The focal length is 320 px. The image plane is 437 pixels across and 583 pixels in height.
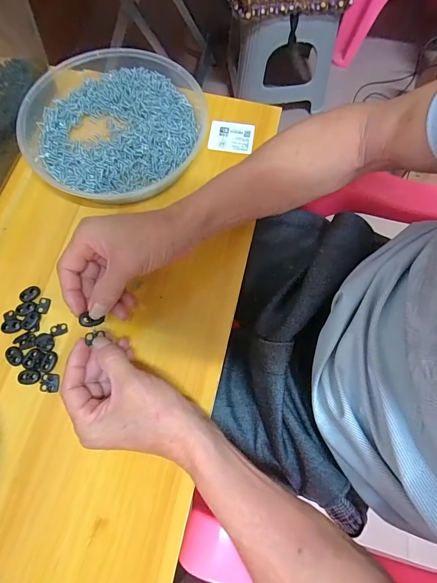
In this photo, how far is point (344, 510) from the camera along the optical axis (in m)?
0.354

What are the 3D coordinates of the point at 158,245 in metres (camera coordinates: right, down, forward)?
(-0.054, -0.041, 0.284)

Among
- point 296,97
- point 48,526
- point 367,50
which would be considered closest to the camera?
point 48,526

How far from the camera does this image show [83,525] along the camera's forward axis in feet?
0.967

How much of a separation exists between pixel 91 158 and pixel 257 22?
0.706 metres

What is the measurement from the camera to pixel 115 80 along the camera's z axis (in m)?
0.434

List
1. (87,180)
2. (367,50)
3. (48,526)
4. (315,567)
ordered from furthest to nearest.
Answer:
(367,50) > (87,180) > (48,526) > (315,567)

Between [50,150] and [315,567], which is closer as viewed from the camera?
[315,567]

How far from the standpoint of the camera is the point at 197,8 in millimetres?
1014

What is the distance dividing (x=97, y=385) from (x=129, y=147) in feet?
0.959

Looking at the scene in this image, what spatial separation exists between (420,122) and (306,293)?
0.612ft

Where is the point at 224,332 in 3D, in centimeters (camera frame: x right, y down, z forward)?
(0.7, 4.5, 35.6)

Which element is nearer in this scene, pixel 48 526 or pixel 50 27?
pixel 48 526

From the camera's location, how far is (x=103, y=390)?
11.63 inches

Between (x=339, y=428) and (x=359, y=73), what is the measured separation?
137.1 centimetres

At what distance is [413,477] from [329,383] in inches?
3.99

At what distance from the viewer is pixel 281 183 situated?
33.1 centimetres

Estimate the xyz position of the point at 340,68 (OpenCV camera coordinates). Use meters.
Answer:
(0.452, -0.823, 1.182)

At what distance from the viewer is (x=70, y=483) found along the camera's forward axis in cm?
31.0

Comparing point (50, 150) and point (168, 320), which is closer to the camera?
point (168, 320)

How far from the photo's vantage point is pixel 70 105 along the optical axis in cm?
43.3

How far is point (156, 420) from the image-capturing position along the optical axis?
25.4cm

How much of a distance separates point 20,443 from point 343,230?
0.428m
